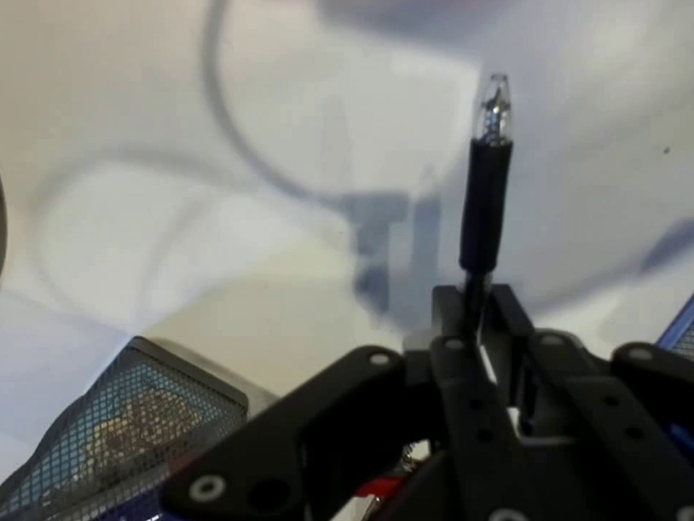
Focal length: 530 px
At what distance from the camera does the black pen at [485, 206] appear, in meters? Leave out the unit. 0.147
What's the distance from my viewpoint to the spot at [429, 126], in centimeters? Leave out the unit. 20.1
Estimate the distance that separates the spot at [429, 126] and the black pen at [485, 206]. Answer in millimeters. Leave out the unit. 66
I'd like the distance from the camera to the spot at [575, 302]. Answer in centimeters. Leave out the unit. 24.2
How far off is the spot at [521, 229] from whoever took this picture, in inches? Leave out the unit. 8.8
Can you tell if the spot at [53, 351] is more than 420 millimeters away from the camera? no
